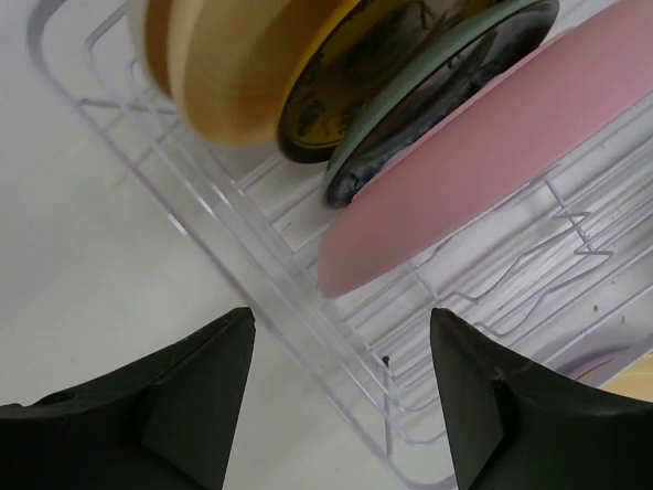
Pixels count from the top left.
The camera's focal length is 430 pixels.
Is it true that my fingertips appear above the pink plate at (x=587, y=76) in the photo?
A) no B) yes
A)
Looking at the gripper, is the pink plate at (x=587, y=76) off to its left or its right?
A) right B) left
A)
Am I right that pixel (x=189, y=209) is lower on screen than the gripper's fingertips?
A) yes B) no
B)
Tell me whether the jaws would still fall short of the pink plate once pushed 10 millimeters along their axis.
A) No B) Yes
B)
